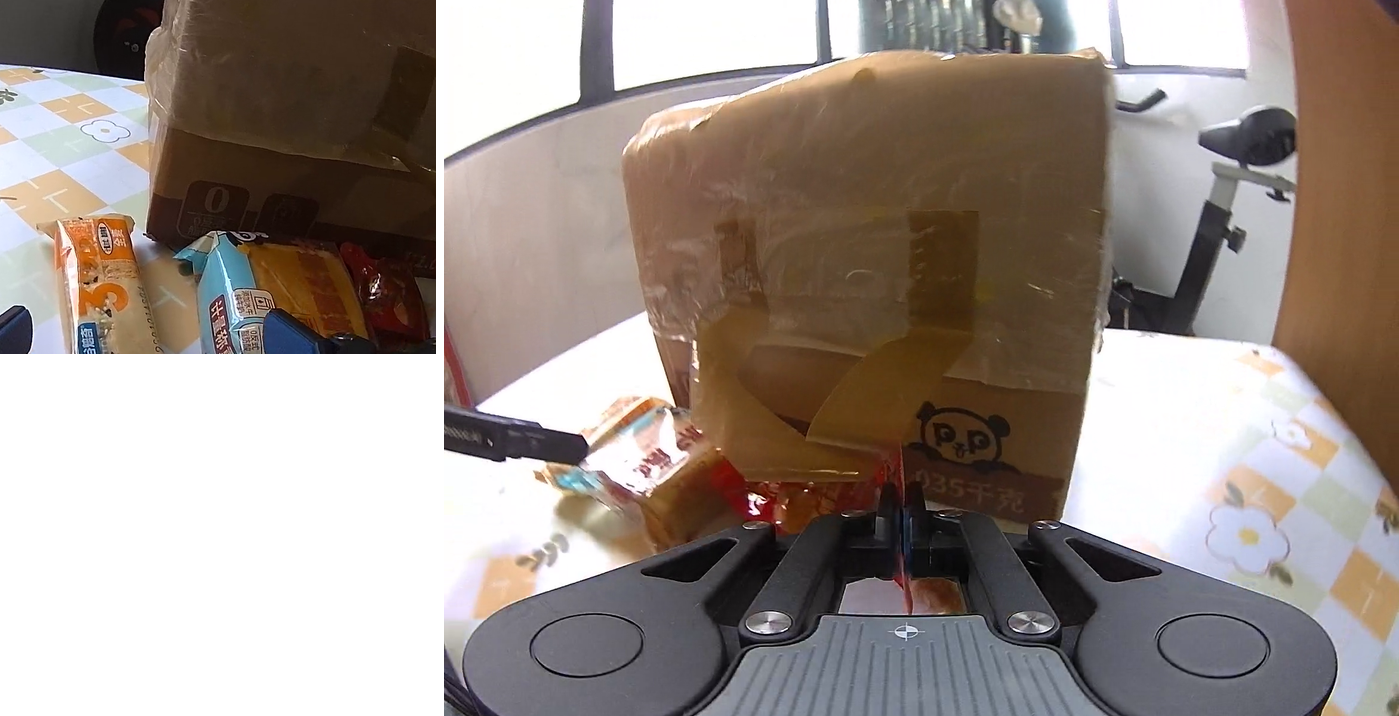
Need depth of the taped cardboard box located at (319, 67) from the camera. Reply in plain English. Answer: The taped cardboard box located at (319, 67) has a depth from the camera of 0.187m.
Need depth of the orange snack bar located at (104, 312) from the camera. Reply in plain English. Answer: The orange snack bar located at (104, 312) has a depth from the camera of 0.161m.
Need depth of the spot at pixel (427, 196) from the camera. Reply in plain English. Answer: The spot at pixel (427, 196) has a depth from the camera of 0.237m.
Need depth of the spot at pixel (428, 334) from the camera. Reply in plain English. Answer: The spot at pixel (428, 334) has a depth from the camera of 0.232m.
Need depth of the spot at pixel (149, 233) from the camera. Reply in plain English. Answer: The spot at pixel (149, 233) has a depth from the camera of 0.237m.
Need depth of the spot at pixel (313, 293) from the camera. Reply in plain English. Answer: The spot at pixel (313, 293) has a depth from the camera of 0.187m.
